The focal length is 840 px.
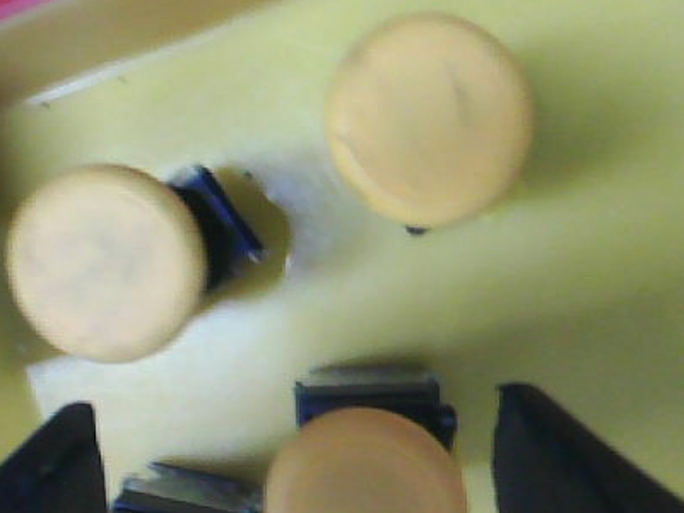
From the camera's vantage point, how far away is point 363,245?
0.761 feet

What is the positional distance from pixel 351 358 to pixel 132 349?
8.6 centimetres

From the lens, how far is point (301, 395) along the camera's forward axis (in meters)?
0.207

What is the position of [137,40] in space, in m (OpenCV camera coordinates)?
(-0.056, -0.059, 0.226)

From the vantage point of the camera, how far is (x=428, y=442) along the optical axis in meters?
0.161

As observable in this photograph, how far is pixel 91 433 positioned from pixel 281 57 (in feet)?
0.491

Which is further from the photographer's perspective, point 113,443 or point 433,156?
point 113,443

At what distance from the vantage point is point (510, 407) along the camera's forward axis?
0.358 ft

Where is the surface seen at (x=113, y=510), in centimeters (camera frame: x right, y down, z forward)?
(-5.6, 6.2, 20.7)

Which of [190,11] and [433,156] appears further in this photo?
[190,11]

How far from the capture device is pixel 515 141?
155 millimetres

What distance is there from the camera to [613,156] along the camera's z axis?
0.745 ft

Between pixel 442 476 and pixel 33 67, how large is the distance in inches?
5.99

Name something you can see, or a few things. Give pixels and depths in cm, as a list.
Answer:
- yellow tray (674, 64): 22.5 cm

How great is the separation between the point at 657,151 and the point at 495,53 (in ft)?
0.300

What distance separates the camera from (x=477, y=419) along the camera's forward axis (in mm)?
233

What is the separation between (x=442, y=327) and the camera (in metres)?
0.232
